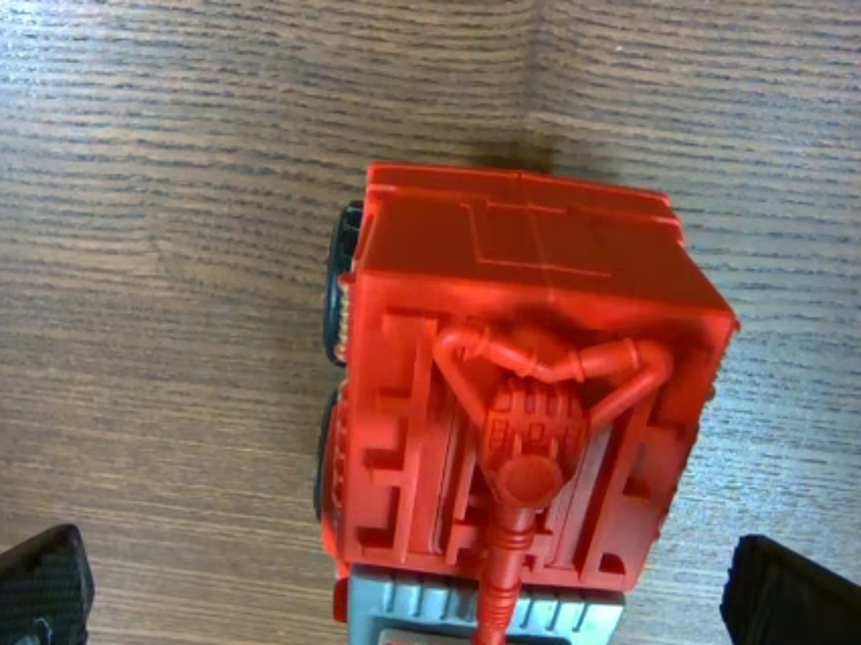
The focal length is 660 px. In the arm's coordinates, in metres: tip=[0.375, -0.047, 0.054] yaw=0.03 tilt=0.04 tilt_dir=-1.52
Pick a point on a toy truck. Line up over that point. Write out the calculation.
Toy truck: at (530, 320)
Where the gripper would land: (417, 560)
Error right in the image: about 0.012 m
Error up in the image: about 0.040 m
Image right, in the arm's axes = (cos(yaw), sin(yaw)) = (cos(0.03), sin(0.03)) = (1.000, 0.030)
Image up, in the arm's axes = (-sin(yaw), cos(yaw)) = (-0.030, 1.000)
Move = error right * image right + error up * image up = 0.012 * (1.000, 0.030) + 0.040 * (-0.030, 1.000) = (0.011, 0.040) m
Target = tip + move = (0.375, -0.047) + (0.011, 0.040) = (0.386, -0.007) m
Distance to move = sqrt(0.011^2 + 0.040^2) = 0.041 m
Lined up already (within 0.02 m)? 0.041 >= 0.02, so no
